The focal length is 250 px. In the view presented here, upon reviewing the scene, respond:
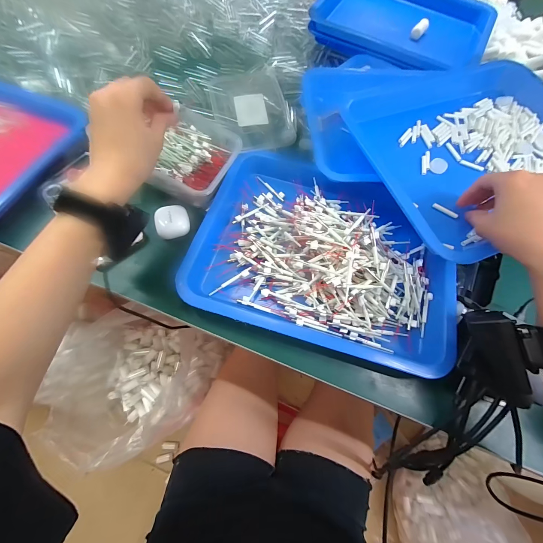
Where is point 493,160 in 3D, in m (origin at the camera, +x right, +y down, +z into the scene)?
(0.300, -0.150, 0.343)

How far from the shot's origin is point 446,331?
0.294 meters

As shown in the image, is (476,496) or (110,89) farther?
(476,496)

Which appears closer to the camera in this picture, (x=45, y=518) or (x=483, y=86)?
(x=45, y=518)

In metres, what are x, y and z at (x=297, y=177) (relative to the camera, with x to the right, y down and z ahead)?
(0.040, -0.148, 0.402)

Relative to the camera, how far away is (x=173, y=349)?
0.737 metres

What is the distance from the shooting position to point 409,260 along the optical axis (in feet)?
1.160

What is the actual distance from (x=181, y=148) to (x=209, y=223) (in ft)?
0.386

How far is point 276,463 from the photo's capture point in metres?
0.465

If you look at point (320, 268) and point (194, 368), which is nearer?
point (320, 268)

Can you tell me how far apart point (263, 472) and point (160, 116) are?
1.814 feet

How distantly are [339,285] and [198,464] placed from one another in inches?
14.54

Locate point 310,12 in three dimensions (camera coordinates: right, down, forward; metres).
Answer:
(0.086, -0.567, 0.556)

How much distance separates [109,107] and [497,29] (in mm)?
836

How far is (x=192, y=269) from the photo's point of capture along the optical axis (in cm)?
31.4

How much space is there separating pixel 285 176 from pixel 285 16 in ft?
1.428

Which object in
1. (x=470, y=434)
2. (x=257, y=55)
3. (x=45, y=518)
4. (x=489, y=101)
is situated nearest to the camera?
(x=45, y=518)

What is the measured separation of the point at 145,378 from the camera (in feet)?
2.215

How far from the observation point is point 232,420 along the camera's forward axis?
446 mm

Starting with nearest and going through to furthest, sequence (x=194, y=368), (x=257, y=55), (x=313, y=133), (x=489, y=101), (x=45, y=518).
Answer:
(x=45, y=518), (x=313, y=133), (x=489, y=101), (x=257, y=55), (x=194, y=368)

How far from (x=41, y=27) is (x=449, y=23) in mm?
796

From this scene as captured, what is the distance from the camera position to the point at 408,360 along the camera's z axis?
294 millimetres

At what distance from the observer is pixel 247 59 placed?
1.713 feet
